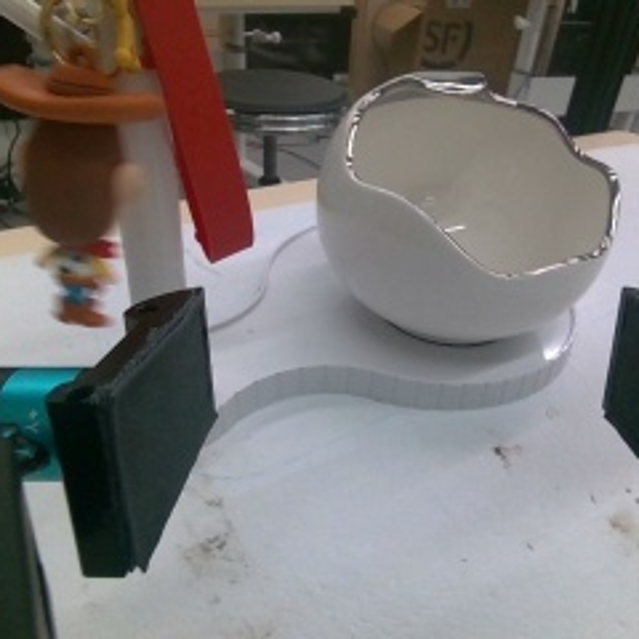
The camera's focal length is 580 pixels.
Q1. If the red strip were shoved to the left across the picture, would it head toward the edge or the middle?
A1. the edge

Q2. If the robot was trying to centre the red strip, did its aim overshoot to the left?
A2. no

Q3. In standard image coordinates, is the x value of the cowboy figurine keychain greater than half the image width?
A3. no

